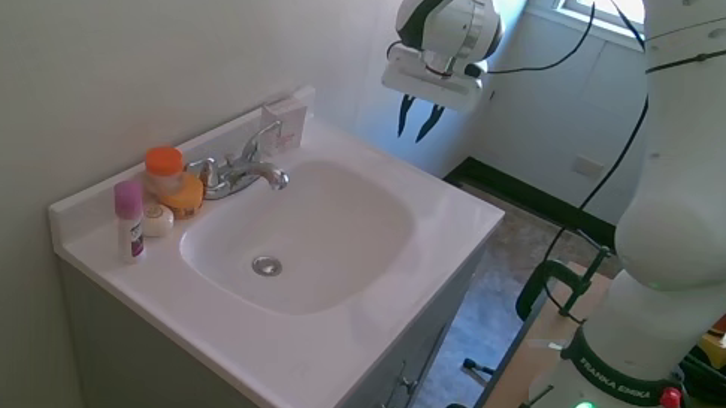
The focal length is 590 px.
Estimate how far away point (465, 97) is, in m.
1.16
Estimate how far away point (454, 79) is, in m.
1.14
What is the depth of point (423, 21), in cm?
94.6
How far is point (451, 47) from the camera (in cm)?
98.8
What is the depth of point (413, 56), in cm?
114.4
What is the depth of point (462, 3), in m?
0.97
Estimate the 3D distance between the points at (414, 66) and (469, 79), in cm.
10.9
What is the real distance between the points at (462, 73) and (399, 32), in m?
0.19
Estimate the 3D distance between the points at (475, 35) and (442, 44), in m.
0.05
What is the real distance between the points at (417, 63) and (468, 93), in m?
0.12
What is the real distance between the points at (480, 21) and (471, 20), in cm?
1.5
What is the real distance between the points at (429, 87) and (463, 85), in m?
0.07
